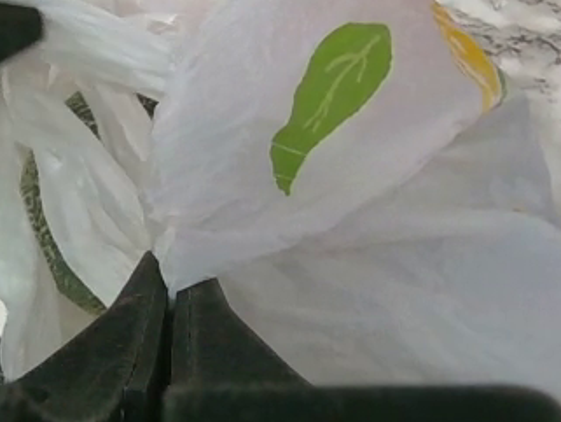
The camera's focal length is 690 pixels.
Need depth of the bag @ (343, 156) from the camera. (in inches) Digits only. 6.4
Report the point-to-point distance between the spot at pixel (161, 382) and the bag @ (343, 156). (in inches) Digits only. 3.5
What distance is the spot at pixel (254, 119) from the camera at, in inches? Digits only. 5.7
